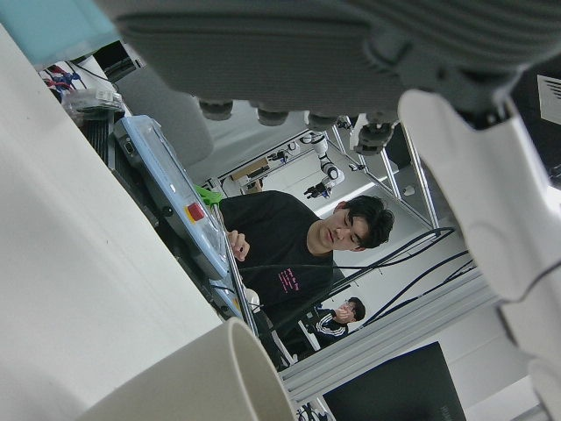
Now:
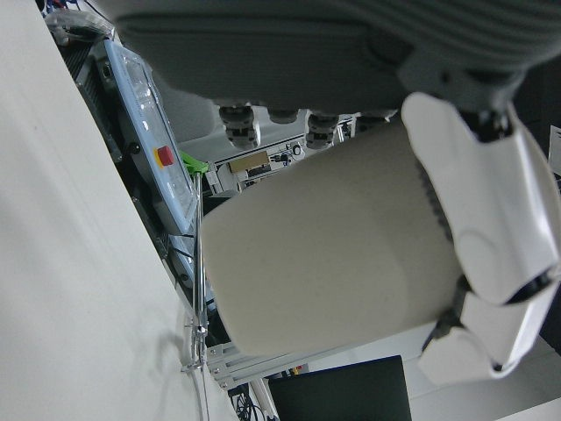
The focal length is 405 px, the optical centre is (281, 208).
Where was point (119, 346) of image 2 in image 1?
hidden
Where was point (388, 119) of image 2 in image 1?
hidden
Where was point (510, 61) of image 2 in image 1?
on the gripper
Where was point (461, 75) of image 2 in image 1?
on the gripper
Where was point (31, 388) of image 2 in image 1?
out of view
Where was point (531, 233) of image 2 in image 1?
moved
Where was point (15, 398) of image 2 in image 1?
out of view
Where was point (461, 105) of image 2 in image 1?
on the gripper
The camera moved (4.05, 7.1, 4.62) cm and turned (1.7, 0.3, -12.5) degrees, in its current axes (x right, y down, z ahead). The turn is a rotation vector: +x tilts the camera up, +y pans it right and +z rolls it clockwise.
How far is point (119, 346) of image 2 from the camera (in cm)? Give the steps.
In image 1: hidden, so can't triangulate
Estimated depth ~ 37.1 cm
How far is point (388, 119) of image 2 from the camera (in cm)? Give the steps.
In image 1: hidden, so can't triangulate
Estimated depth ~ 13.3 cm
